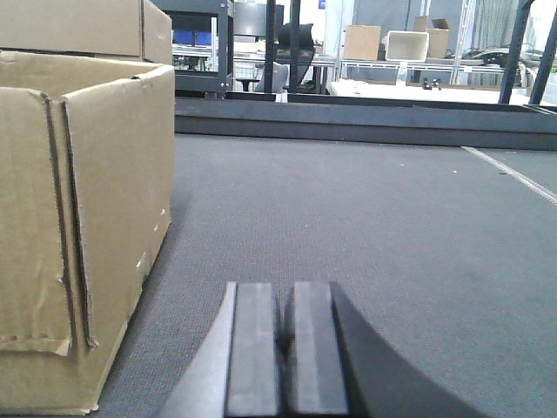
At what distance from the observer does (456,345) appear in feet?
1.15

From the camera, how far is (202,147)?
0.89 meters

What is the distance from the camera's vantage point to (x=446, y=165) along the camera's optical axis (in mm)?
840

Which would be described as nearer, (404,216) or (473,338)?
(473,338)

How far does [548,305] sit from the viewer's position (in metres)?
0.41

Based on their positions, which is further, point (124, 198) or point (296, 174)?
point (296, 174)

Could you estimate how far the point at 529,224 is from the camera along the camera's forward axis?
1.932ft

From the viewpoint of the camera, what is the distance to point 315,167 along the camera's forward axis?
2.603 ft

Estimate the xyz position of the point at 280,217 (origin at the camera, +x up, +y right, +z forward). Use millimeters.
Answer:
(-29, 4, 573)

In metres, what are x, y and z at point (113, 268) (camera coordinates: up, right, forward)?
(-0.049, -0.110, 0.289)

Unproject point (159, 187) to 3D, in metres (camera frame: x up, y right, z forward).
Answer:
(0.008, -0.120, 0.438)

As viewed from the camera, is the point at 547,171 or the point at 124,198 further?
the point at 547,171

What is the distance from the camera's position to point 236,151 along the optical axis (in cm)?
87.8

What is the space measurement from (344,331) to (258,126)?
35.88 inches

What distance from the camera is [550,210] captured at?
64.4 cm

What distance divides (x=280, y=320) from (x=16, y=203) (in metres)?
0.18

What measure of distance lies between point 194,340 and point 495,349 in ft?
0.79

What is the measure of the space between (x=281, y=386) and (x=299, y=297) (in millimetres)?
27

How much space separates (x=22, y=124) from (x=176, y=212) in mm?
381

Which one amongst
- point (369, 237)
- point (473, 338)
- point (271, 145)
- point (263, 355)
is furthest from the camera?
point (271, 145)

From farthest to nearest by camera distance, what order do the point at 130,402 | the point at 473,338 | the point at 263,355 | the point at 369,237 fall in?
1. the point at 369,237
2. the point at 473,338
3. the point at 130,402
4. the point at 263,355

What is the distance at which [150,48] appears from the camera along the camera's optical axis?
101.0 cm

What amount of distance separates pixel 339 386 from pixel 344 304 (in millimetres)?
26
